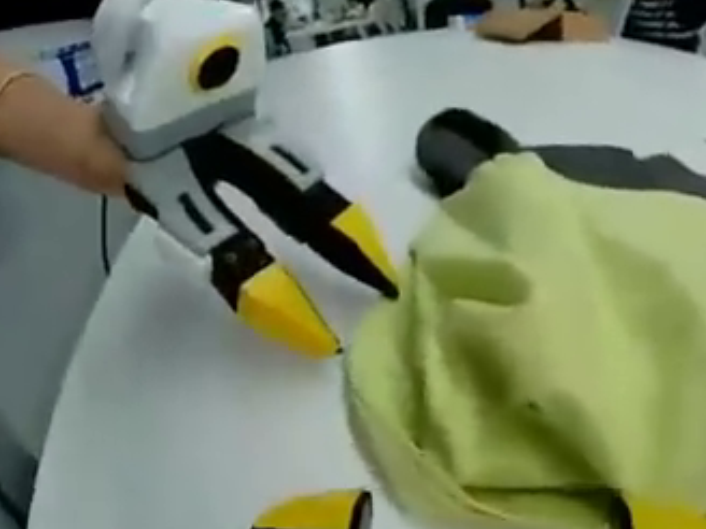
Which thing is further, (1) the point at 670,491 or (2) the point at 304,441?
(2) the point at 304,441

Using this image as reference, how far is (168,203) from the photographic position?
0.649 feet

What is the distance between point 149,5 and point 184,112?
0.184 ft

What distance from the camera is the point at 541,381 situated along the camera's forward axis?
0.12 m

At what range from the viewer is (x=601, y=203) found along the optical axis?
0.801ft

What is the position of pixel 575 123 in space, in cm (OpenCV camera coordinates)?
(22.2, -15.0, 41.4)

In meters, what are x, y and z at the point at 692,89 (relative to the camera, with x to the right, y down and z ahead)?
(0.485, -0.280, 0.507)

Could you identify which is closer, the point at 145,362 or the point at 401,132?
the point at 145,362

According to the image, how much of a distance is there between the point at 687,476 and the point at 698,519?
31mm

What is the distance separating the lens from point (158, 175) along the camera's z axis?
203mm

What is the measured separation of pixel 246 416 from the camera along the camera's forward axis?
0.19 m

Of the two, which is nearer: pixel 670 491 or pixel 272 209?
pixel 670 491

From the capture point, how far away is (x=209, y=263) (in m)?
0.19

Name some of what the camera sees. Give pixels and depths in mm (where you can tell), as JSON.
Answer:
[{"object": "dark sleeve", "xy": [472, 140], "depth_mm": 307}, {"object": "garment", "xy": [655, 345]}]

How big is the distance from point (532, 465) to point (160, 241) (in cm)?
17.6

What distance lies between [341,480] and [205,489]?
57mm

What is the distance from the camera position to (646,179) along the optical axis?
10.96 inches

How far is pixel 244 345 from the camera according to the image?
22.6 cm
